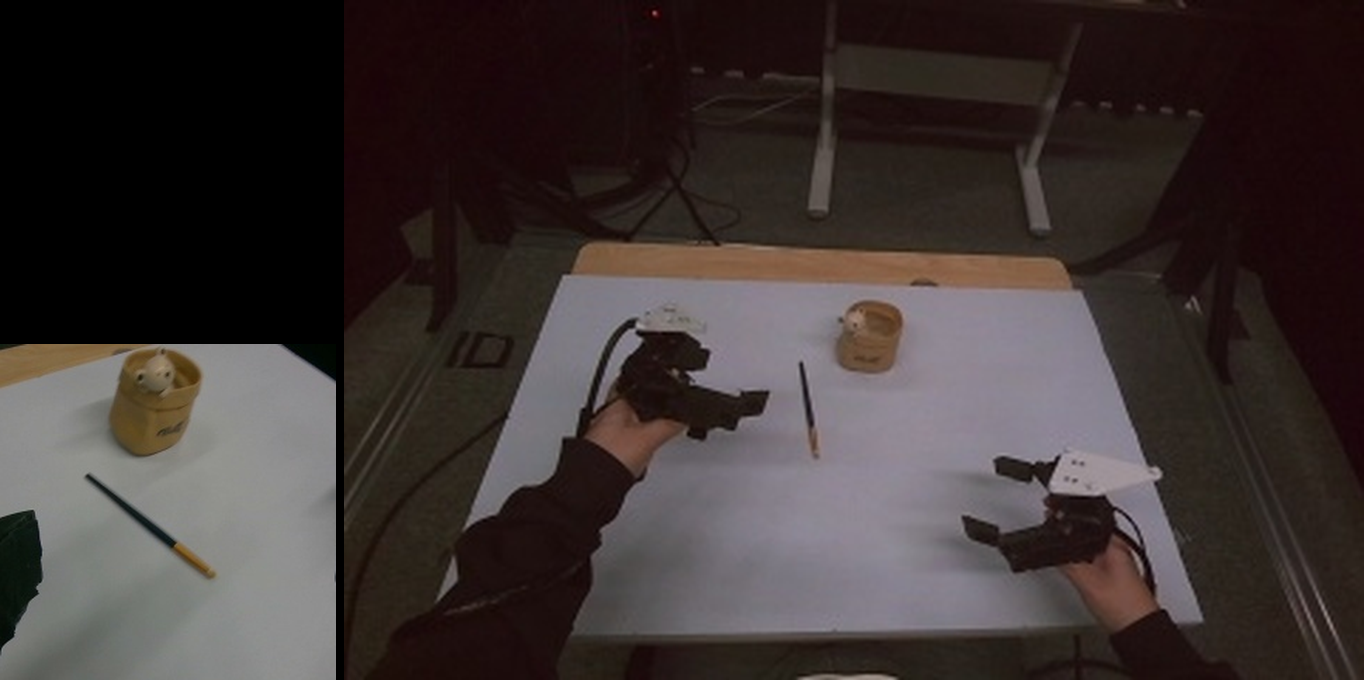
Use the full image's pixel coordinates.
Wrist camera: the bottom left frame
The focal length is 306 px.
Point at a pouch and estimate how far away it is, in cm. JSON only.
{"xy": [154, 403], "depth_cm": 26.9}
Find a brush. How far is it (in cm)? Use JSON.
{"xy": [149, 525], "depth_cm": 27.4}
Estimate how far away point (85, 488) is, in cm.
28.6
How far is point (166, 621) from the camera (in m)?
0.23
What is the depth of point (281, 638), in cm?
24.4
